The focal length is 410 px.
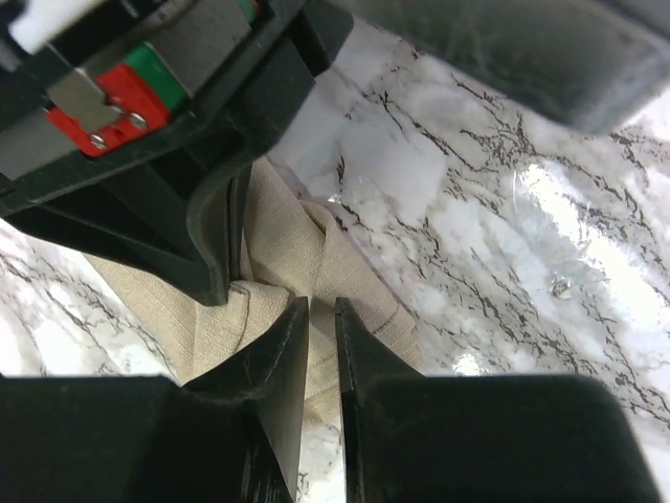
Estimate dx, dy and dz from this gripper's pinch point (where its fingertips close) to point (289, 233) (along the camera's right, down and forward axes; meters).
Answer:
(-0.013, -0.028, 0.011)

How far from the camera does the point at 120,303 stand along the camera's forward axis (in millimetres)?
208

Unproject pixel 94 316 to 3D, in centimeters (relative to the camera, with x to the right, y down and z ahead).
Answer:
(-12.9, 3.4, 21.6)

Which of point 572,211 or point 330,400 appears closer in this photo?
point 572,211

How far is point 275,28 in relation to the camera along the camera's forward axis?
64mm

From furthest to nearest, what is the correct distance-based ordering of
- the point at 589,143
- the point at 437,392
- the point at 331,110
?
1. the point at 331,110
2. the point at 589,143
3. the point at 437,392

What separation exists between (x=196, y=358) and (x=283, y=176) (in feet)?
0.278

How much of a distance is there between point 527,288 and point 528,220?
0.083 feet

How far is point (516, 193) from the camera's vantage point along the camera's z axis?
5.68 inches

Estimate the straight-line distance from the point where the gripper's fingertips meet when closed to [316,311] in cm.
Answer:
1.2

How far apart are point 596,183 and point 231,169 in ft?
0.408

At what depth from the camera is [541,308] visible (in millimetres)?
151

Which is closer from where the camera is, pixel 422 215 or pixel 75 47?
pixel 75 47

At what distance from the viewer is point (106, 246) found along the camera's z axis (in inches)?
5.31

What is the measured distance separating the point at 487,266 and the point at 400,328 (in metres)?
0.040

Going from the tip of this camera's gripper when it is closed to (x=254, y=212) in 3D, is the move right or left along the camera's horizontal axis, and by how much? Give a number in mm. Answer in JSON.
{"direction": "left", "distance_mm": 26}

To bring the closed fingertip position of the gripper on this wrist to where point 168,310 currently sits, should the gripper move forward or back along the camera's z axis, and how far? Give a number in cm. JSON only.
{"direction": "forward", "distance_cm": 3.0}

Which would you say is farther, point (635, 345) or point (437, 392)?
point (635, 345)

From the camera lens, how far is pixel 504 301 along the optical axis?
0.507 feet

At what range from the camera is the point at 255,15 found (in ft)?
0.205

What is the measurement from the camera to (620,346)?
0.147 metres

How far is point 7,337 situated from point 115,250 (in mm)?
165

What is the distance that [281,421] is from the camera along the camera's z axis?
8.6 centimetres

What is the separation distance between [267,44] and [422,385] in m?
0.054

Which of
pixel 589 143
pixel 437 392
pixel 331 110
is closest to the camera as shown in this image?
pixel 437 392

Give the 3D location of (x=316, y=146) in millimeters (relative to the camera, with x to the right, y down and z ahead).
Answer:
(-8, -42, 160)

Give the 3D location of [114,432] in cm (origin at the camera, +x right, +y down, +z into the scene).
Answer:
(-1.7, 1.4, 3.2)
